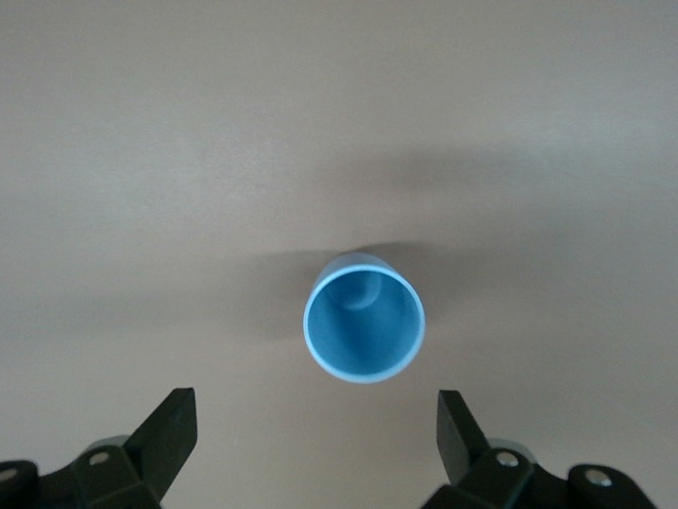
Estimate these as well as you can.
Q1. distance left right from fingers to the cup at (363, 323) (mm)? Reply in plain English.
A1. Approximately 28 mm right.

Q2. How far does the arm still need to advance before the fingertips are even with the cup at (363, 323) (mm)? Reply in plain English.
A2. Still 173 mm.

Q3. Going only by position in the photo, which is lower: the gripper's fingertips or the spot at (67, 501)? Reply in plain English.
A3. The spot at (67, 501) is lower in the photo.

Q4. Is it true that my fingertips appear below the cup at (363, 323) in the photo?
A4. Yes.

